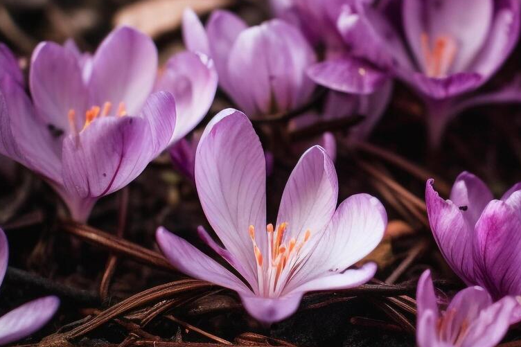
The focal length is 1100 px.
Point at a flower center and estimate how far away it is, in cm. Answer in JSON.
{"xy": [276, 256], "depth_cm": 23.8}
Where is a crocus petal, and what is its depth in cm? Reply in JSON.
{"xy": [10, 326], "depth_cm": 22.3}
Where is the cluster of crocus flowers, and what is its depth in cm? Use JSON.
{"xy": [85, 112], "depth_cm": 26.5}
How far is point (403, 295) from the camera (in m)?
0.25
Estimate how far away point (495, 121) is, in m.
0.32
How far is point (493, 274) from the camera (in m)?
0.23
